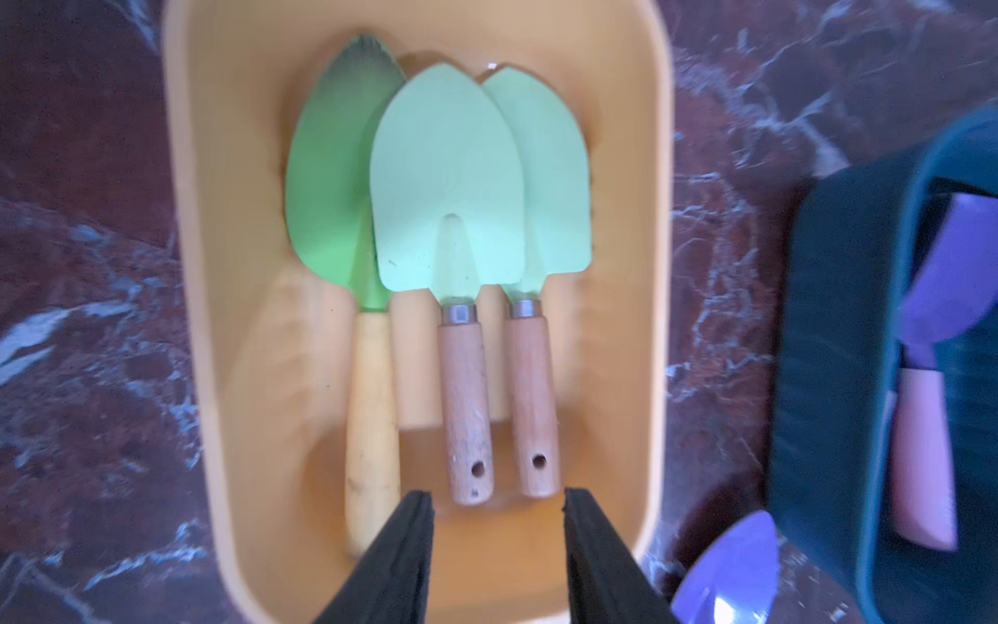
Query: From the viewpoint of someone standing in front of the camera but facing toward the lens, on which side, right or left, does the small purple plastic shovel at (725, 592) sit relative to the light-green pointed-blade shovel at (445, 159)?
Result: Left
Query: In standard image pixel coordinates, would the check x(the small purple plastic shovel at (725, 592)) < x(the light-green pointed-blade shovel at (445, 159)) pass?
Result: No
